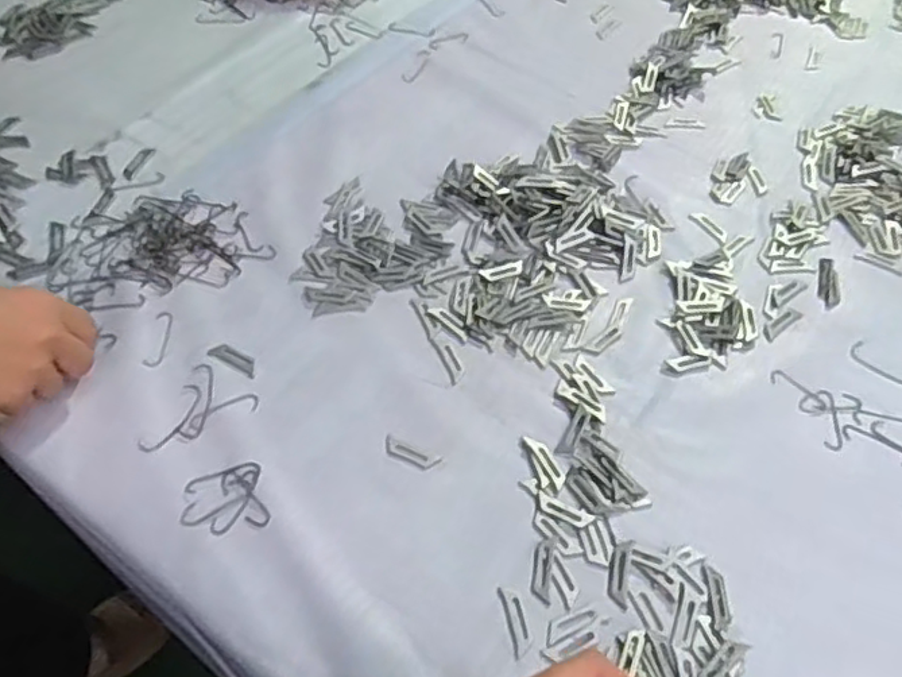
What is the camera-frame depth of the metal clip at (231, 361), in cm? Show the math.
Edge pixels: (208, 350), (254, 375)
Real span parallel to the image plane ≈ 3.5 cm
Apparent span = √((254 - 208)² + (375 - 350)²) = 52 px
Focal length ≈ 760 px
Depth = focal length · real span / apparent span = 760 · 3.5 / 52 = 51.2 cm
